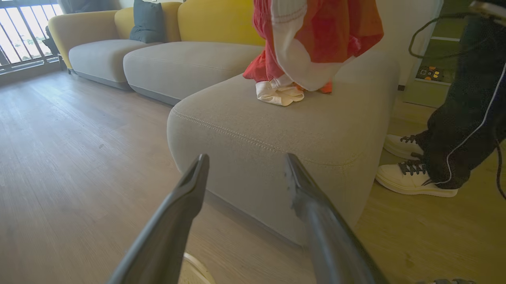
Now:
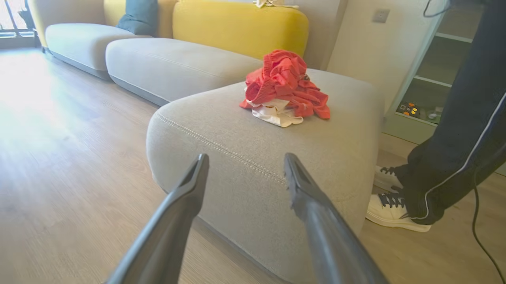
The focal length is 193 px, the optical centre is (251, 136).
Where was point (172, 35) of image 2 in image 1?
[180, 38]
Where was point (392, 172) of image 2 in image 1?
[413, 141]
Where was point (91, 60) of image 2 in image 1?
[112, 74]
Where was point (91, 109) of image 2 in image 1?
[118, 118]
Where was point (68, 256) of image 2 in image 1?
[115, 242]
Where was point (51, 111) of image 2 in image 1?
[85, 124]
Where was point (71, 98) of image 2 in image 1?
[100, 111]
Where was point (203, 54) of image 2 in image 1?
[209, 51]
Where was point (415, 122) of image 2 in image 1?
[438, 86]
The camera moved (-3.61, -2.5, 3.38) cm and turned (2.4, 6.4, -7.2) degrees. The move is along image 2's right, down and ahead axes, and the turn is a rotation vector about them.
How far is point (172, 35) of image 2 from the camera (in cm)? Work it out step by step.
Same point in image 1: (180, 38)
Lens distortion: small
Without the rotation = (180, 38) rotated by (-2.4, -6.4, 7.2) degrees = (169, 34)
Shift in x = 169 − 172 = -3 px, too small to triangulate
Depth by eye ≈ 165.6 cm
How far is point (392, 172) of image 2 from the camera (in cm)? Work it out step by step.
Same point in image 1: (413, 141)
Lens distortion: too large to triangulate
Depth by eye ≈ 83.4 cm
